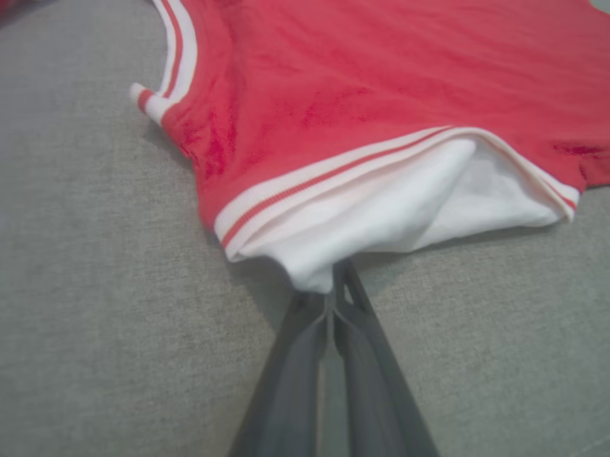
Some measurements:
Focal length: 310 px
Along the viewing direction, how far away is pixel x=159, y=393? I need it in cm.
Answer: 8.7
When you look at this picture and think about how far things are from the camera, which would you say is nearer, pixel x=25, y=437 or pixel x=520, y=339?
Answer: pixel x=25, y=437
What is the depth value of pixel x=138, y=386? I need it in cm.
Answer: 8.8
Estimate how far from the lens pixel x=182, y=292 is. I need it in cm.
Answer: 10.0
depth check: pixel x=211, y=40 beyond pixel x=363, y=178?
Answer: Yes.
